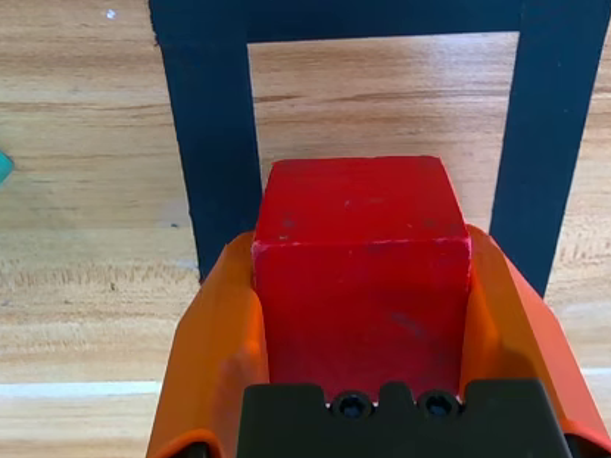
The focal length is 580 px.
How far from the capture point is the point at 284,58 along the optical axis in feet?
0.44

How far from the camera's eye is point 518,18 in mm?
128

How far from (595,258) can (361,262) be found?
0.09 metres

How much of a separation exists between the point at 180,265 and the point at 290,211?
0.06 metres

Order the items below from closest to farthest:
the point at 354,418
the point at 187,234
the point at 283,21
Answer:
the point at 354,418 < the point at 283,21 < the point at 187,234

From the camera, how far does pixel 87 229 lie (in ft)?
0.53

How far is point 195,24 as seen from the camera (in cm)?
13.0

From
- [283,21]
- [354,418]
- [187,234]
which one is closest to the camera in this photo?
[354,418]

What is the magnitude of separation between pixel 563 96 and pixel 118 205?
0.383 feet

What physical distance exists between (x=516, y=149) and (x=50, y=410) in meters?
0.17

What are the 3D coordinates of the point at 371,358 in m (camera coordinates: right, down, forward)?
(0.014, 0.026, 0.119)

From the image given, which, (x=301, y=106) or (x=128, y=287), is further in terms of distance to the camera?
(x=128, y=287)

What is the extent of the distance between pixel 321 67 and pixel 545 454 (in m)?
0.10

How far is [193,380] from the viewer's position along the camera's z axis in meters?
0.09

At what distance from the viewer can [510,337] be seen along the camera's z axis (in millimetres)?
98

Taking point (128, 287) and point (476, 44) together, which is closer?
point (476, 44)

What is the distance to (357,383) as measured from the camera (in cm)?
12.3

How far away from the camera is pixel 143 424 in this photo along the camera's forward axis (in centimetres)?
20.5

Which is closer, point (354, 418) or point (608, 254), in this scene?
point (354, 418)

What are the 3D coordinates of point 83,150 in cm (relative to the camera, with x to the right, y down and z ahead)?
(-5.6, -2.0, 14.7)

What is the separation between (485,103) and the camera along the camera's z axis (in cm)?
13.9

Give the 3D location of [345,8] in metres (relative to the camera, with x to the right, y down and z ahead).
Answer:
(0.009, -0.049, 0.127)

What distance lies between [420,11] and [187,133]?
6.3 cm
